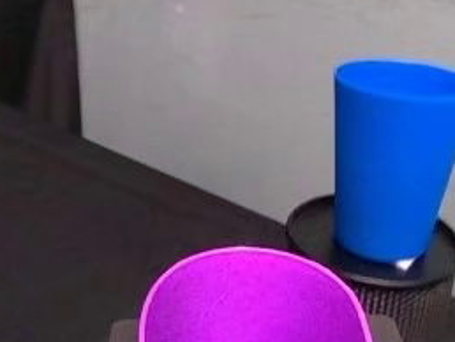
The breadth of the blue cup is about 0.050 metres.
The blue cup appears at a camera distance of 0.283 metres.
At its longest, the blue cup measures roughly 0.095 metres.
